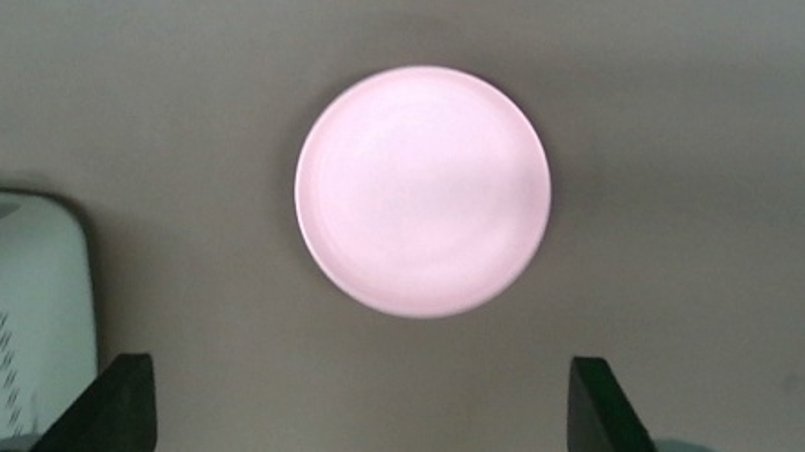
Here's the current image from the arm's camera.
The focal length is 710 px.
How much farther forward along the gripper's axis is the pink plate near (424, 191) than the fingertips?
41 cm.

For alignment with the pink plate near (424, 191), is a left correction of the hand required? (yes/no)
No.

